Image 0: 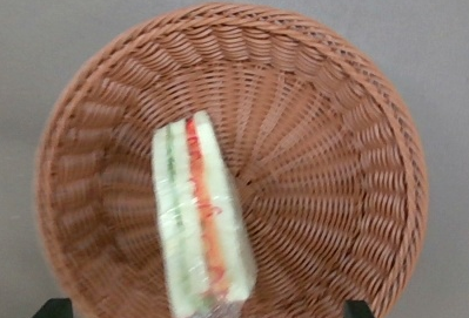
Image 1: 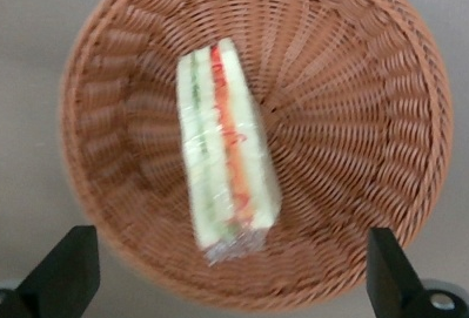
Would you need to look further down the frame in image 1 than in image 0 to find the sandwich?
no
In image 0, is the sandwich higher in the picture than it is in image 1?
no
